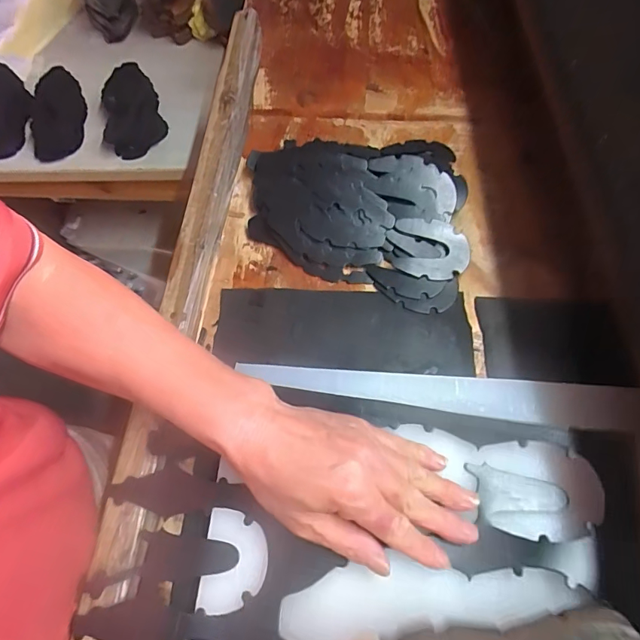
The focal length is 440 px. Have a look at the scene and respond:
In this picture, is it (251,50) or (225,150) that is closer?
(225,150)

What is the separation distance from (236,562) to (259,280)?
0.254 m

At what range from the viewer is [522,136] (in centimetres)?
51.7

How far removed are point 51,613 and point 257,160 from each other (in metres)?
0.443

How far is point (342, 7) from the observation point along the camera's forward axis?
680 mm

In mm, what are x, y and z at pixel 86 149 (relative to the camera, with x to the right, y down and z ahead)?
(-426, -312, 805)

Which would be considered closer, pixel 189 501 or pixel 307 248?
pixel 189 501

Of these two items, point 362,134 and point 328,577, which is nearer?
point 328,577

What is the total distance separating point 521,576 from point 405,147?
42.2 centimetres

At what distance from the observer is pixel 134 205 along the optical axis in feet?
4.273

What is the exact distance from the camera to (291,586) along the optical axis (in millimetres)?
298

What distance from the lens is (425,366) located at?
392 millimetres

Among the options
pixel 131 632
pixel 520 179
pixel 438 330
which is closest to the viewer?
pixel 131 632

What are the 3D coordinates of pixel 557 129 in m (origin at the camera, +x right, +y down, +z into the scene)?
(0.266, -0.213, 0.493)

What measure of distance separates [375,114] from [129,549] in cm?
53.7

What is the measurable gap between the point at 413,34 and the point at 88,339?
63.6cm

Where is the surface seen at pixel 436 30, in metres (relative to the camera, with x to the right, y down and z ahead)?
(0.173, -0.431, 0.655)

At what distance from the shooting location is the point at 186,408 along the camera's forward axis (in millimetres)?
296

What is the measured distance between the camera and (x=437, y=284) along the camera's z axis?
429mm

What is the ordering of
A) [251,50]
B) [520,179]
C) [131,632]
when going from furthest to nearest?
[251,50] > [520,179] > [131,632]

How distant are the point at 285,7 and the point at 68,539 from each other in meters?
0.772

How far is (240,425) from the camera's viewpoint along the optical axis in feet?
0.975

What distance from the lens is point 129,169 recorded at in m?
0.801
